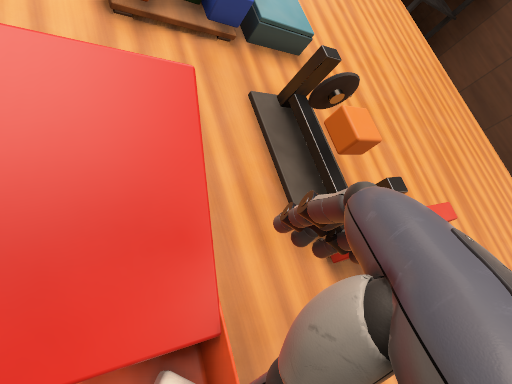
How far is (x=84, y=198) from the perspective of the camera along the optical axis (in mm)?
205

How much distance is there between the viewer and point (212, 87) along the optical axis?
1.428 feet

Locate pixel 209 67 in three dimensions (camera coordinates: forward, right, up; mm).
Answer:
(450, -64, 172)

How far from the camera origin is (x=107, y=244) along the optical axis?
208mm

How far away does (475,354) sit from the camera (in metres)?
0.06

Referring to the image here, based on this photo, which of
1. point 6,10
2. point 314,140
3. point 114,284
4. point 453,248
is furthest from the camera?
point 314,140

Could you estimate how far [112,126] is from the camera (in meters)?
0.22

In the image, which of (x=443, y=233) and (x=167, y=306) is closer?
(x=443, y=233)

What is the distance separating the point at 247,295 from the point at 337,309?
0.25 metres

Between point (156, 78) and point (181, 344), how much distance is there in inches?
7.67

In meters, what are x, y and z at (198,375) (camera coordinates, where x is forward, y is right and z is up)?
(0.267, -0.047, -0.151)

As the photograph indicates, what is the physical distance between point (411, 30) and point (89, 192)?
119.7cm

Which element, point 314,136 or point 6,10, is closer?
point 6,10

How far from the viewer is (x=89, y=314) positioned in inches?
7.73

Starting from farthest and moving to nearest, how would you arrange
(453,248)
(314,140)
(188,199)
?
1. (314,140)
2. (188,199)
3. (453,248)

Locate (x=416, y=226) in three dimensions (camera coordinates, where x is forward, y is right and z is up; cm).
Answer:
(9.9, 4.9, -1.1)

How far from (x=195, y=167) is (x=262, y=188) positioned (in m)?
0.16

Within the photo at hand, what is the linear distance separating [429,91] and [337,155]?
1.845 ft

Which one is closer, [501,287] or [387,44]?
[501,287]

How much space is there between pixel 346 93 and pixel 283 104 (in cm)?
9.3

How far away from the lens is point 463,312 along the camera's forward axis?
0.234 ft

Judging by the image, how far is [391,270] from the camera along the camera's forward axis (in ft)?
0.30

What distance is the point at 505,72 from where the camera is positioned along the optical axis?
2.28 m
